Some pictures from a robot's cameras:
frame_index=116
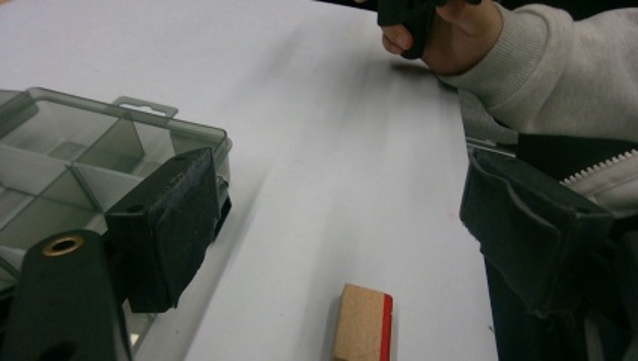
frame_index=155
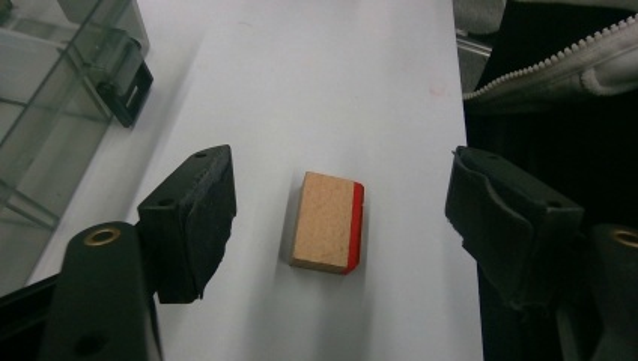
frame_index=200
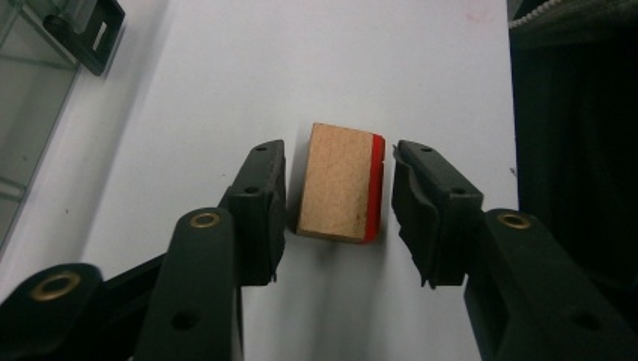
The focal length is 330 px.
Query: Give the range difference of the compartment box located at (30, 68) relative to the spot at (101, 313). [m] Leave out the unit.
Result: 0.041
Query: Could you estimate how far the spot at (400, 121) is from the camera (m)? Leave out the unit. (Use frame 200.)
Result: 0.131
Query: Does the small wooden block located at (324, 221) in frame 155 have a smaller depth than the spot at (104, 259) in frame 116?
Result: Nope
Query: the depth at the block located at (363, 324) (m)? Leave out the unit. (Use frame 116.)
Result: 0.153
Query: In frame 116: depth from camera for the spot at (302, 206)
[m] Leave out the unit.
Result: 0.215
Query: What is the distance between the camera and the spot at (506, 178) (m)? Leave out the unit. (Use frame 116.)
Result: 0.083
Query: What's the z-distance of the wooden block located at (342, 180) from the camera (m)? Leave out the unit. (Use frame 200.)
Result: 0.103
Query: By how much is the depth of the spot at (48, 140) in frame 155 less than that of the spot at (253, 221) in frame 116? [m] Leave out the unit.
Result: 0.101
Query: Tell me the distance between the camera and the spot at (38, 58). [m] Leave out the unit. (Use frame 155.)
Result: 0.110
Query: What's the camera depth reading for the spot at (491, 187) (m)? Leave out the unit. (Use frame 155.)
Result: 0.084
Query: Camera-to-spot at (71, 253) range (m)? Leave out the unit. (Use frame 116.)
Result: 0.064
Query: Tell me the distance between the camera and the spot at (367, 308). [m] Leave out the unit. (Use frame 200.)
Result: 0.109
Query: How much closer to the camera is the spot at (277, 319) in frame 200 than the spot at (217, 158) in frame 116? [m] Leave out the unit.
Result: 0.081
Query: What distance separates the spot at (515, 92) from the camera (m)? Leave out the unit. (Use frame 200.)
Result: 0.206
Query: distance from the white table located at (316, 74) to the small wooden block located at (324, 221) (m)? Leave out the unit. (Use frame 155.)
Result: 0.090
